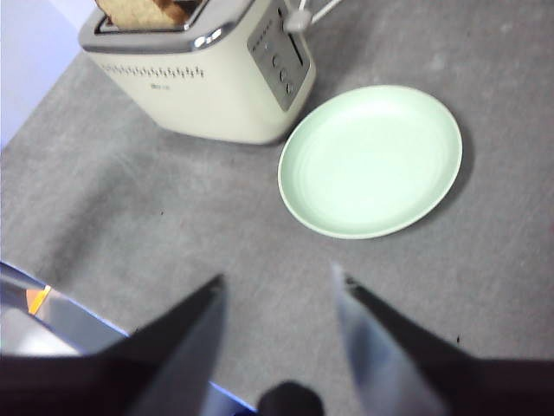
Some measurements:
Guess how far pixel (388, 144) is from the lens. ~43 centimeters
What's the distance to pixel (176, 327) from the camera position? ~9 centimeters
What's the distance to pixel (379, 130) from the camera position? ~44 centimeters
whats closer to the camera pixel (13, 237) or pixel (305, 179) pixel (305, 179)
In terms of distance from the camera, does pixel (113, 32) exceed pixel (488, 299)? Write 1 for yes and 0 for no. 1
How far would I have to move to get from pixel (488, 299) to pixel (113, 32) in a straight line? ~47 centimeters
